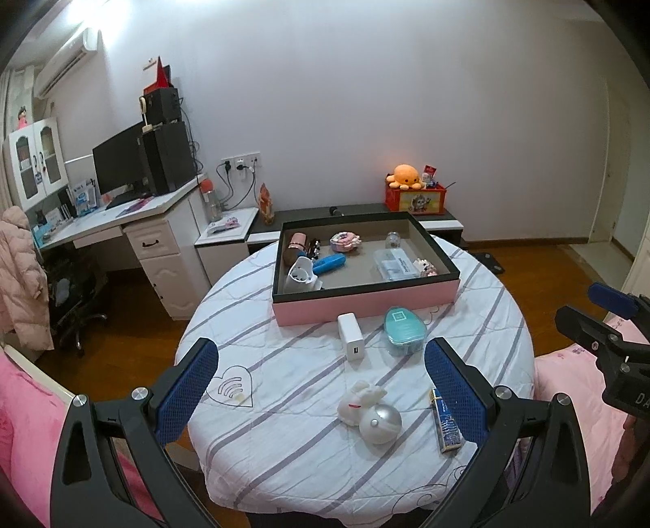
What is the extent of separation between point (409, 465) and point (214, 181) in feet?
5.28

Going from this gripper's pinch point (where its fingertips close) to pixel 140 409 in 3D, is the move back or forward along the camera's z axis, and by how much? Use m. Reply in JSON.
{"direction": "back", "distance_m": 0.076}

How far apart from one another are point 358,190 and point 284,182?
17.85 inches

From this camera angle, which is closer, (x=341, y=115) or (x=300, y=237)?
(x=300, y=237)

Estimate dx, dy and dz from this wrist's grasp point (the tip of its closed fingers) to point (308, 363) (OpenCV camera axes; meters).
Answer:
(-0.013, 0.088, 0.175)

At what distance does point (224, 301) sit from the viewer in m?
0.41

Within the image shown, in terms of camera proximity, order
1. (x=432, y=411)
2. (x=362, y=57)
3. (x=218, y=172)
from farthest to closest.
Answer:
(x=218, y=172), (x=362, y=57), (x=432, y=411)

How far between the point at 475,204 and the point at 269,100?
5.031 ft

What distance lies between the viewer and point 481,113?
114.4 centimetres

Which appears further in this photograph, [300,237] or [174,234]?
[174,234]

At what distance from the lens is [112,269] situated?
5.962 ft

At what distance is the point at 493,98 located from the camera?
106.2 centimetres

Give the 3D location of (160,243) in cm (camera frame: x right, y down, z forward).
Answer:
(-77.1, -11.9, 104.6)

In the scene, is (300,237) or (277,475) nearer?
(277,475)

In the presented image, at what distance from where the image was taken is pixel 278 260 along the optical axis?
415 mm

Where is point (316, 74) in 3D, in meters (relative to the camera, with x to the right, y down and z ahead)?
(-0.013, -1.061, 1.074)

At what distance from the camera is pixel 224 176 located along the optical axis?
1392 millimetres

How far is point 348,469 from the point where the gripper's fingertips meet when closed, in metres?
0.18

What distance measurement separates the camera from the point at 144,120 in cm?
90.3

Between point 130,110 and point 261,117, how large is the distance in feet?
3.17

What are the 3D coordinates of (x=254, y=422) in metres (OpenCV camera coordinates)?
(-0.072, 0.176, 0.239)

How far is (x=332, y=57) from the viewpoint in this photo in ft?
3.33

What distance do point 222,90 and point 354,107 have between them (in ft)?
2.52

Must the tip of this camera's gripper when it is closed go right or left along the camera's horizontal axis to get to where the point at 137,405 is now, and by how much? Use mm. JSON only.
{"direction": "left", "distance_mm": 57}

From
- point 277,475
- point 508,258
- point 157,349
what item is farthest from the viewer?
point 508,258

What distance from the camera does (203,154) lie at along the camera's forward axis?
1.31 metres

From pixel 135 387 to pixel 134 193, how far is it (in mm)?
1153
